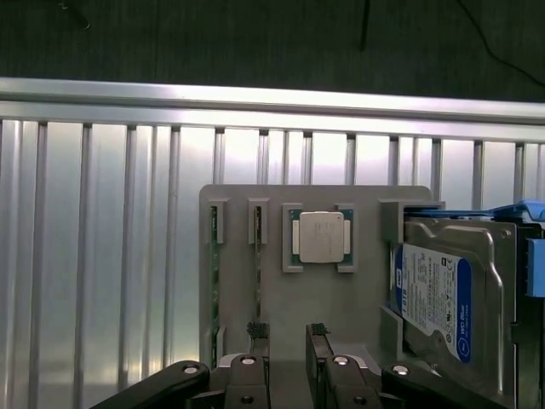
Depth estimate for the spot at x=326, y=324, please.

around 296 millimetres

Find which of the spot at x=157, y=61 and the spot at x=55, y=192 lies farther from the camera.

the spot at x=157, y=61

What's the z-distance of the spot at x=170, y=48 from the camera?

around 1150 millimetres

What is the distance between the spot at x=55, y=192 and the spot at x=170, y=48, measured point to point?

around 1019 millimetres

Now find how far the spot at x=318, y=201 is from the spot at x=276, y=297.

around 92 millimetres

What distance is the spot at x=276, y=297 from the camera at?

around 294 millimetres

Which is the far one, the spot at x=318, y=201 or the spot at x=530, y=93?

the spot at x=530, y=93

